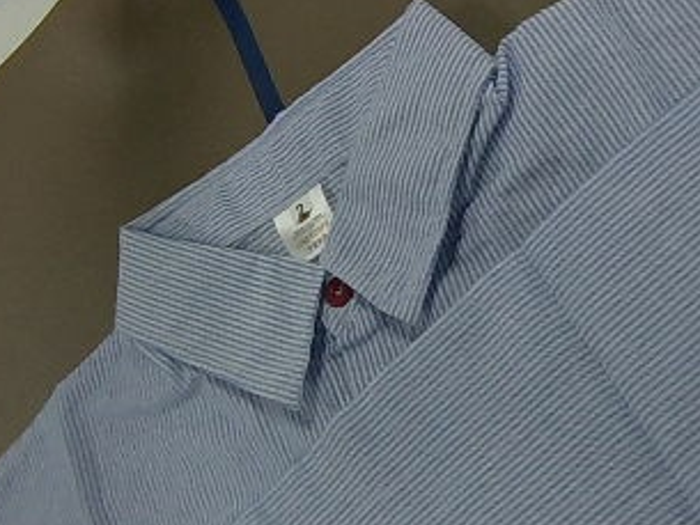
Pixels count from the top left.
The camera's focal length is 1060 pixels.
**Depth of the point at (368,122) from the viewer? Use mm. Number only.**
399

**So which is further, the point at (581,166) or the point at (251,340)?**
point at (251,340)

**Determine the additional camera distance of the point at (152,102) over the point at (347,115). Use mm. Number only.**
68

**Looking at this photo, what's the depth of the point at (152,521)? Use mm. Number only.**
432

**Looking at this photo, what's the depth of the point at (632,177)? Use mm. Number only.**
342

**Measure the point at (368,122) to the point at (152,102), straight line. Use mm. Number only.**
127

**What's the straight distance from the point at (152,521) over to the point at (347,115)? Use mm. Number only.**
179

